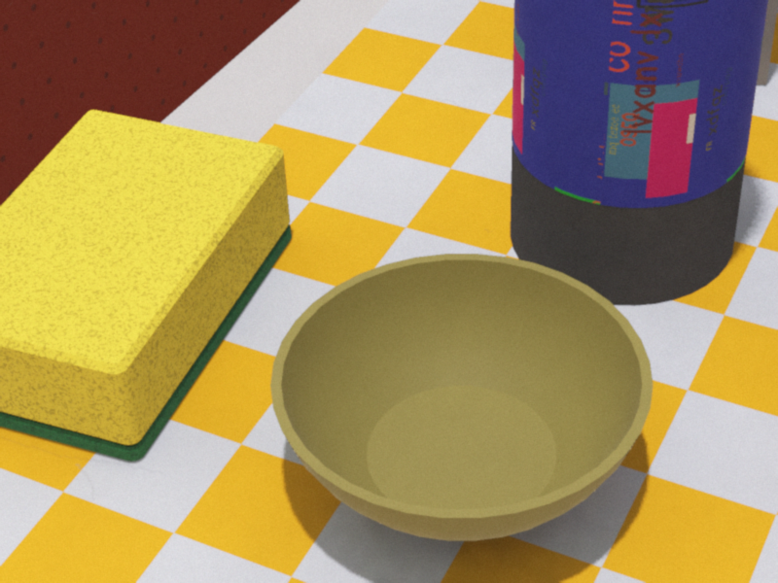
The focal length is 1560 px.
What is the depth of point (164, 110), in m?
1.143
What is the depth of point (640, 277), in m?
0.498
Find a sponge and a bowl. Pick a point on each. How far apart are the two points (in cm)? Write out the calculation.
Sponge: at (128, 275), depth: about 46.6 cm
Bowl: at (461, 394), depth: about 47.2 cm
Difference in the image plane: about 10.6 cm
Depth difference = 47.2 - 46.6 = 0.6 cm
Straight-line distance = sqrt(difference in the image plane^2 + depth difference^2) = sqrt(10.6^2 + 0.6^2) = 10.6 cm
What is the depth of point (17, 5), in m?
0.965
